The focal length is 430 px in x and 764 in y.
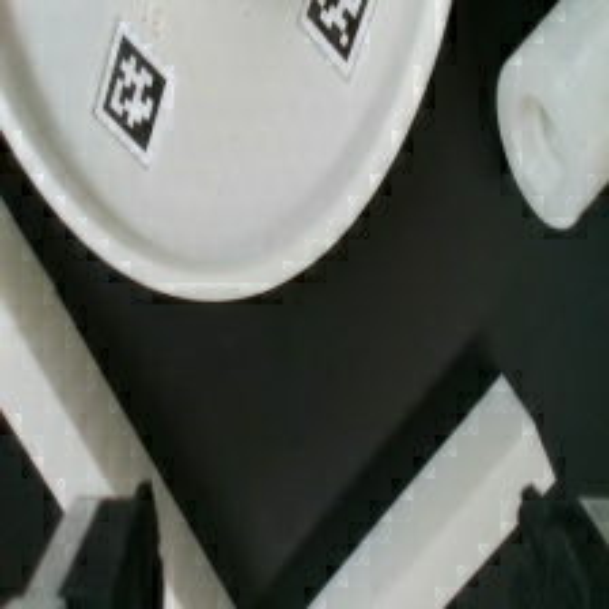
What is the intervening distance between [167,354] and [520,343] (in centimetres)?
16.8

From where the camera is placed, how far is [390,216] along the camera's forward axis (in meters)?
0.19

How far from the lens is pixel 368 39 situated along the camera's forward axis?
176 mm

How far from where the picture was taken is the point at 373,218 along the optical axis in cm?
19.4

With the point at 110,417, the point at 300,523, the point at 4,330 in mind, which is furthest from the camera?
the point at 300,523

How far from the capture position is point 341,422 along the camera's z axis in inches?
8.27

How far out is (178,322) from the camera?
0.653 ft

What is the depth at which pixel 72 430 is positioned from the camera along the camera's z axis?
18.3cm

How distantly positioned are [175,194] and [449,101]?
0.12 m

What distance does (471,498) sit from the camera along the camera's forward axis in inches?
7.52

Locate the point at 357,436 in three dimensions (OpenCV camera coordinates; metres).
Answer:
(0.024, 0.038, 0.212)

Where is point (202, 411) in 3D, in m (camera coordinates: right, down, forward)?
(-0.051, 0.030, 0.207)

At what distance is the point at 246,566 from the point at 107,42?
5.99 inches

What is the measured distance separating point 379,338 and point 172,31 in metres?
0.12

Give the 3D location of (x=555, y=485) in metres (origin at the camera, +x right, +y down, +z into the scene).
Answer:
(0.126, 0.053, 0.219)

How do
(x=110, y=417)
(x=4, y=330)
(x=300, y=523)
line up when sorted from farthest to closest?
(x=300, y=523), (x=110, y=417), (x=4, y=330)

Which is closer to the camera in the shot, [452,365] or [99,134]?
[99,134]

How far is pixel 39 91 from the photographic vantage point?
6.87 inches

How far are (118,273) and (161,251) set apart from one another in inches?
0.96

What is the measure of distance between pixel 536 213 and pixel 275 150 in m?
0.11

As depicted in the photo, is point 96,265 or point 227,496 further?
point 227,496

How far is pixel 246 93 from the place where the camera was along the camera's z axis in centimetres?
17.8
